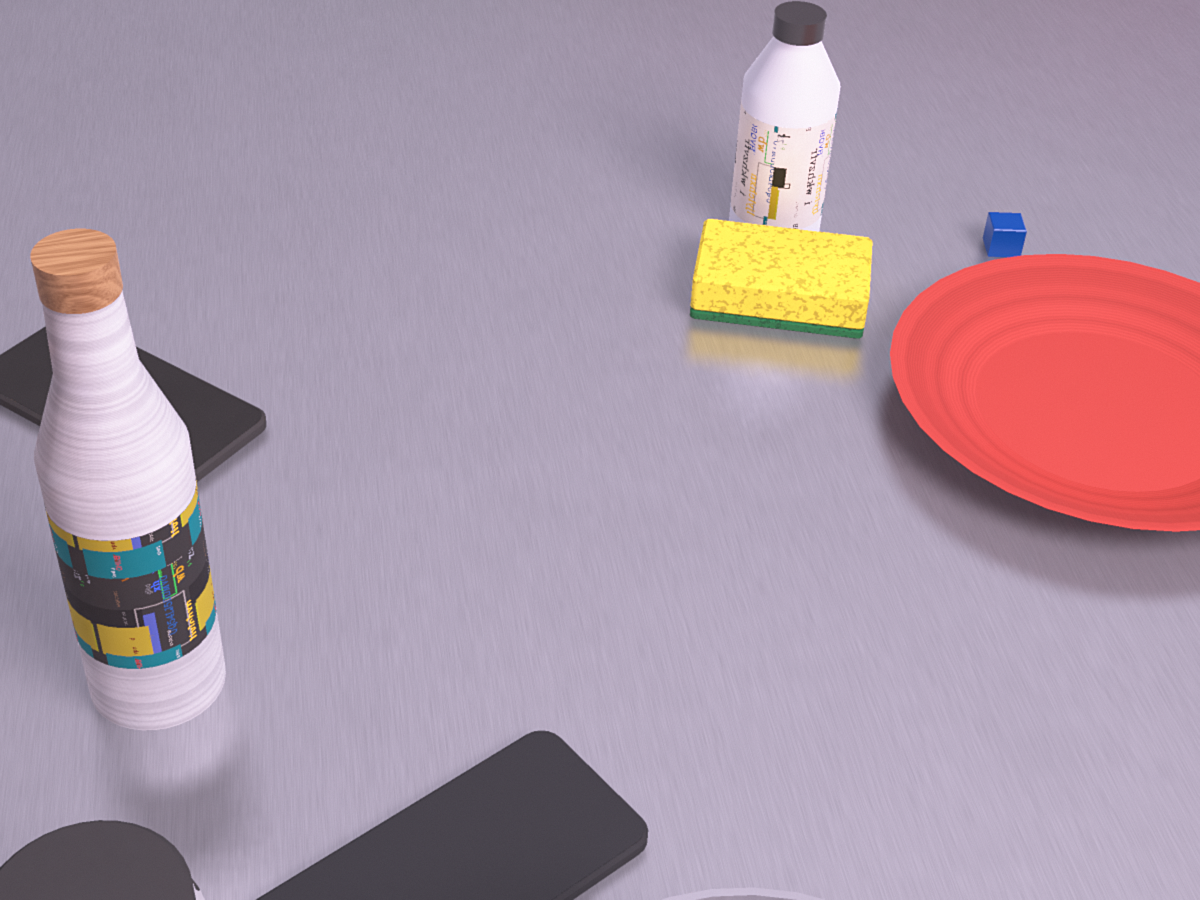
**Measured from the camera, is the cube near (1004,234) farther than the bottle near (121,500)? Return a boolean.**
true

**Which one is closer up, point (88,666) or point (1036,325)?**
point (88,666)

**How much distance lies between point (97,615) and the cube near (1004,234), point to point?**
about 60.0cm

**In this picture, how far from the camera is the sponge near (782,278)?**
about 96.8cm

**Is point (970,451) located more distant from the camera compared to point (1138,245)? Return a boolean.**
false

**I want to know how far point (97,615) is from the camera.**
about 69.4cm

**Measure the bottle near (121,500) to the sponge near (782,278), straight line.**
about 44.4cm

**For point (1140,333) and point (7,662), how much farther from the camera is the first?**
about 21.4cm

